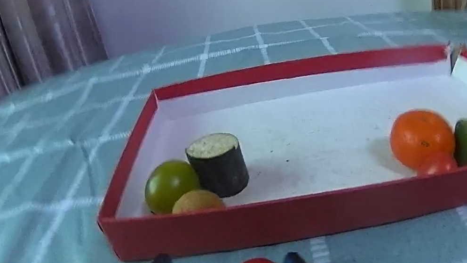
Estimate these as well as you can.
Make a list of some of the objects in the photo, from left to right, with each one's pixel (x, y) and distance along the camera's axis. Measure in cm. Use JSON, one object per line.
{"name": "green tomato", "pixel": [170, 180], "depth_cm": 19.8}
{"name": "small brown fruit", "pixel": [196, 200], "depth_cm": 18.0}
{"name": "dark eggplant piece", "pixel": [217, 160], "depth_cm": 20.6}
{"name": "orange tomato", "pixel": [415, 135], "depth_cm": 19.1}
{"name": "red cherry tomato", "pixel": [439, 162], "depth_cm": 16.8}

